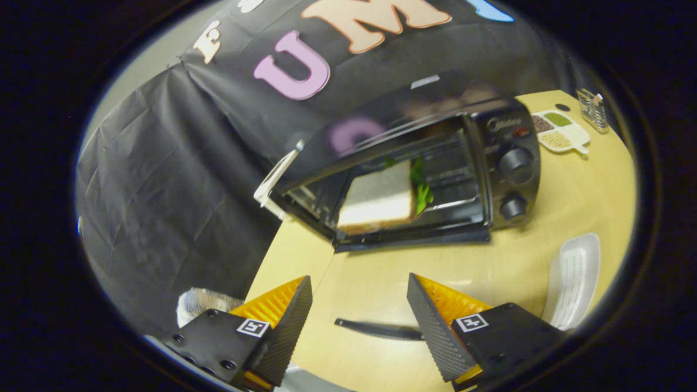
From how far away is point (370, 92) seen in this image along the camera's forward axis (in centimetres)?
54.4

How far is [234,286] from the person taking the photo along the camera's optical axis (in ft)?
2.342

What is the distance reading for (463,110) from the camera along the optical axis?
121 millimetres

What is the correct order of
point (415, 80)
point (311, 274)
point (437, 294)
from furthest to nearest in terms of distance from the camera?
point (415, 80)
point (311, 274)
point (437, 294)

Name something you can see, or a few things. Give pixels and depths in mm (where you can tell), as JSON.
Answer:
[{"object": "black toaster oven", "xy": [449, 159]}, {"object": "white cloth", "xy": [202, 303]}, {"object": "wooden table", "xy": [508, 271], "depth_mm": 164}, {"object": "thin dark strip", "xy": [379, 329], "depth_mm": 215}, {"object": "white oblong tray", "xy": [573, 277]}, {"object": "small clear holder", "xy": [593, 108]}]

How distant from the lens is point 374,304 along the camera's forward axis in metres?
0.259

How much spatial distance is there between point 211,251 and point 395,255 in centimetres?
83.5

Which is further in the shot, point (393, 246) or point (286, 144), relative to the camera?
point (286, 144)

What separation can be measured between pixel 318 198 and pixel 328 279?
0.631ft

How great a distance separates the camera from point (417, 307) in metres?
0.101

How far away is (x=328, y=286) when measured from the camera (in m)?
0.340

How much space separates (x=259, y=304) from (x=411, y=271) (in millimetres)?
237

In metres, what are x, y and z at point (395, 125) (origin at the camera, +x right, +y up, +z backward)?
(0.046, 0.081, -0.176)

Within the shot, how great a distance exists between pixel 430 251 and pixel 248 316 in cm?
26.2

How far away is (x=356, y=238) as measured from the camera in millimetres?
333

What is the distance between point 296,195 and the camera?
0.279 meters

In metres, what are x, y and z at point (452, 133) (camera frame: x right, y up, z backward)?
(0.084, 0.060, -0.133)

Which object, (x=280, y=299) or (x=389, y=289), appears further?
(x=389, y=289)
